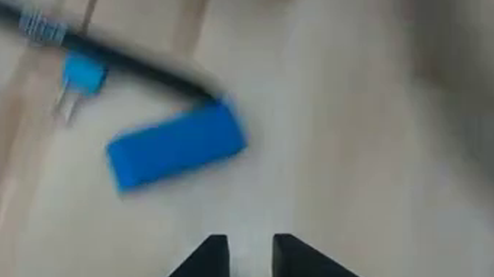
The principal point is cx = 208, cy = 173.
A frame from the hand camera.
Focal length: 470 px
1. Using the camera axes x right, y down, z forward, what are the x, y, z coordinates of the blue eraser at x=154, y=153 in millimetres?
(-20, -7, 171)
